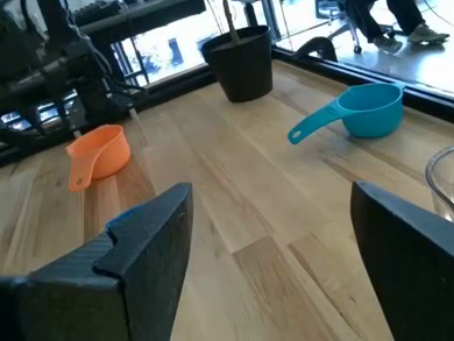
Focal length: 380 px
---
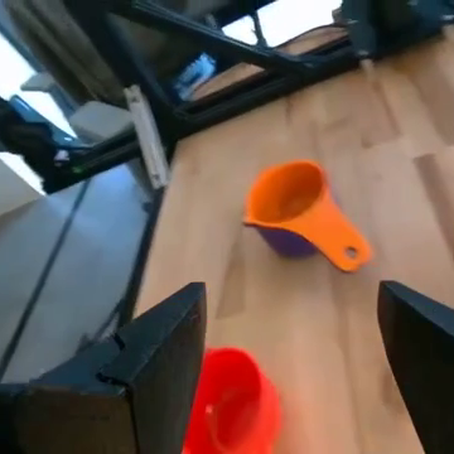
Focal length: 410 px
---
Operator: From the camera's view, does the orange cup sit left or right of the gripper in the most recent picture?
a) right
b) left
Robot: a
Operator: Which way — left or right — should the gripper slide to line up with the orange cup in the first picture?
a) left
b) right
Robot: a
